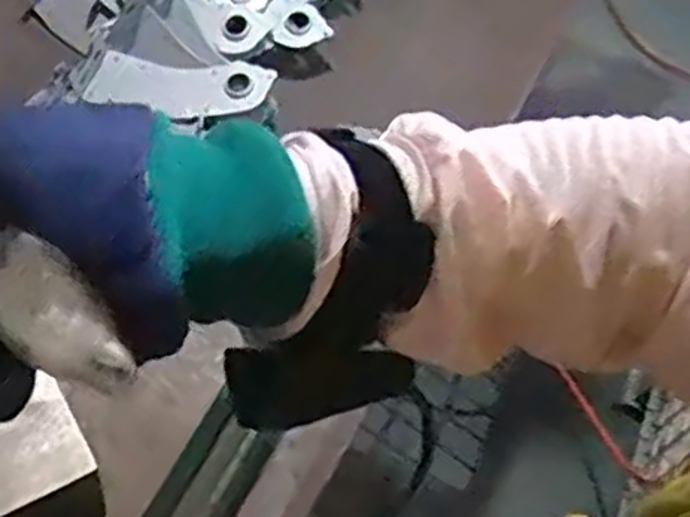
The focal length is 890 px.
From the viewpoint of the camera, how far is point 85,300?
0.26 m

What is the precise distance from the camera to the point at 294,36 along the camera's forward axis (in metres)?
0.87

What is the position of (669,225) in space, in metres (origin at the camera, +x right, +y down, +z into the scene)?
(0.108, -0.011, 0.345)

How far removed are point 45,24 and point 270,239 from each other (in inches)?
27.43

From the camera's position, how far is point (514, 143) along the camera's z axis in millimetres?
338

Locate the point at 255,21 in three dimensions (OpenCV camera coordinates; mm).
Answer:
(-91, -229, 863)

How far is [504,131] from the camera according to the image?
0.34 m

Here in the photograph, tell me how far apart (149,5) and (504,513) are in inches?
36.00

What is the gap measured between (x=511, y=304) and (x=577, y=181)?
0.05 meters

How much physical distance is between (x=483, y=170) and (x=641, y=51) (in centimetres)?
185.7

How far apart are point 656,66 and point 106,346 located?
6.341 ft

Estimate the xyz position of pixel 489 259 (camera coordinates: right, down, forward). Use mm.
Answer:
(46, 1, 323)

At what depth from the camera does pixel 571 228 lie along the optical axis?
0.33 metres

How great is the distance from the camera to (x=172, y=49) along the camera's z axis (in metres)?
0.85

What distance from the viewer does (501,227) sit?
1.061ft

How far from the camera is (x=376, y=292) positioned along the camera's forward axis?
0.33 m

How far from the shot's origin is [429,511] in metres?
1.39
